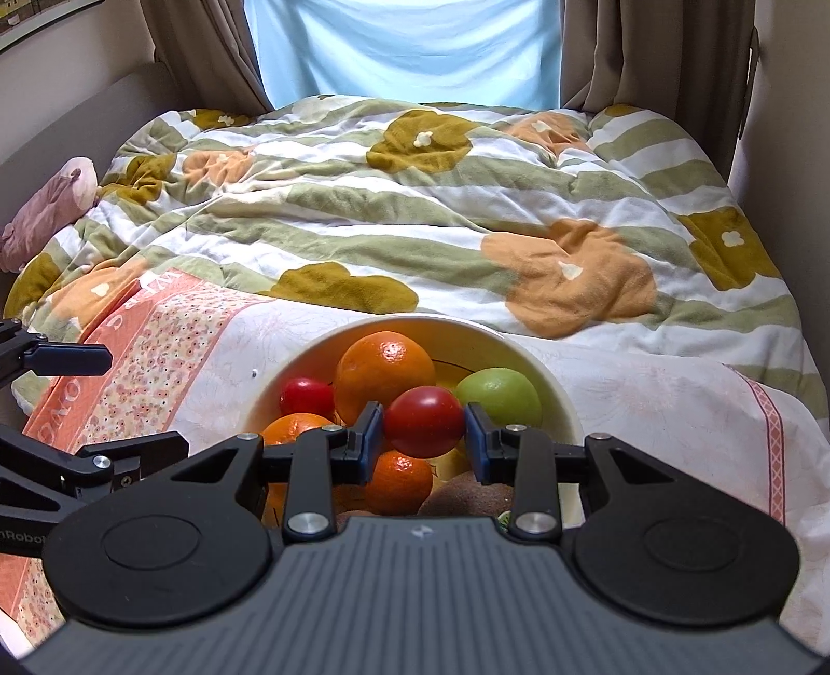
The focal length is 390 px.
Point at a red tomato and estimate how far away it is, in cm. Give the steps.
Pixel: (425, 420)
Endpoints: (419, 387), (428, 458)
Span in pixels = √((428 - 419)² + (458 - 387)²) = 72 px
Physical span ≈ 2.6 cm
Distance = focal length × physical span / span in pixels = 390 × 2.6 / 72 = 14.1 cm
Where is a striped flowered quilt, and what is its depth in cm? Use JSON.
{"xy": [600, 230], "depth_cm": 60.5}
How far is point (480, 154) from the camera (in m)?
0.706
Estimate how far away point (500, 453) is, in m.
0.098
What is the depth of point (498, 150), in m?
0.708
